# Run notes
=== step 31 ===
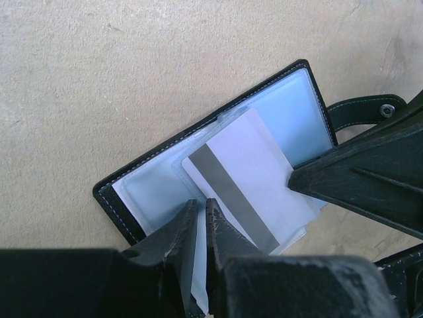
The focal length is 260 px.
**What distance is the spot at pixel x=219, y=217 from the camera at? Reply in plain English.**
The camera is separated from the spot at pixel x=219, y=217 by 111mm.

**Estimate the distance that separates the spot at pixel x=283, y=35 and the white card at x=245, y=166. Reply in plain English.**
Measured in 3D, the distance from the spot at pixel x=283, y=35 to the white card at x=245, y=166 is 91mm.

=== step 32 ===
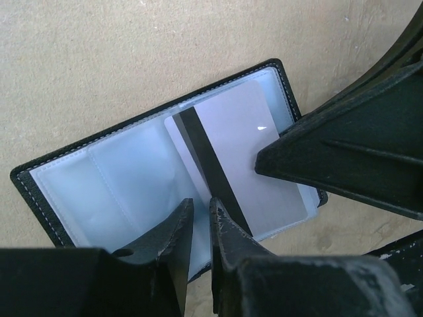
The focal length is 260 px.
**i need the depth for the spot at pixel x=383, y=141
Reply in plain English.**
The distance from the camera to the spot at pixel x=383, y=141 is 112mm.

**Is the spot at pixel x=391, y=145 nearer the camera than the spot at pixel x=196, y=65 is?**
Yes

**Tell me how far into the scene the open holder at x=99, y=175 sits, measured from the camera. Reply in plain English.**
From the viewpoint of this photo, the open holder at x=99, y=175 is 136mm away.

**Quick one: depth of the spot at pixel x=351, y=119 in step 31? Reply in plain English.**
In camera coordinates, the spot at pixel x=351, y=119 in step 31 has a depth of 193mm.

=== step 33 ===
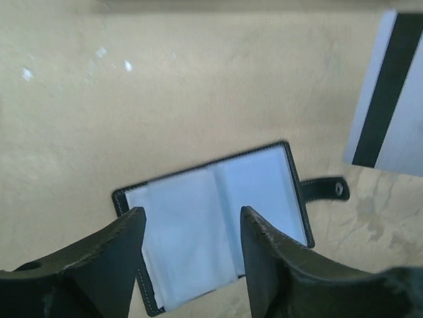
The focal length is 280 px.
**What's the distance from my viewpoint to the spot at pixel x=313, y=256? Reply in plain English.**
The depth of the spot at pixel x=313, y=256 is 80mm.

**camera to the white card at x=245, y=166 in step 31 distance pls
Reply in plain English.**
The white card at x=245, y=166 in step 31 appears at a camera distance of 158mm.

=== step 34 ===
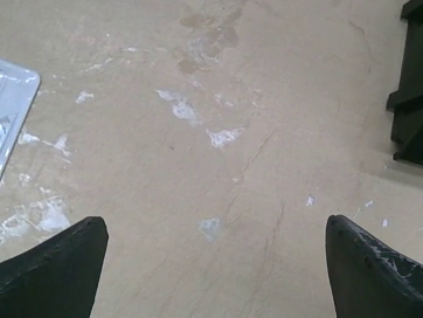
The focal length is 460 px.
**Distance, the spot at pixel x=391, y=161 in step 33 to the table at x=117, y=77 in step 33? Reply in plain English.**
The spot at pixel x=391, y=161 in step 33 and the table at x=117, y=77 in step 33 are 197mm apart.

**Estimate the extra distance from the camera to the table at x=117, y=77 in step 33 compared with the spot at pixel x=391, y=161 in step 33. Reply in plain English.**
The front-to-back separation from the spot at pixel x=391, y=161 in step 33 back to the table at x=117, y=77 in step 33 is 55mm.

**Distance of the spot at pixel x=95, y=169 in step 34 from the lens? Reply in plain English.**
The distance between the lens and the spot at pixel x=95, y=169 in step 34 is 332mm.

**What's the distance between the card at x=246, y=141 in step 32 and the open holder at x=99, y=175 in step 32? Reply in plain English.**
Between the card at x=246, y=141 in step 32 and the open holder at x=99, y=175 in step 32, the distance is 83mm.

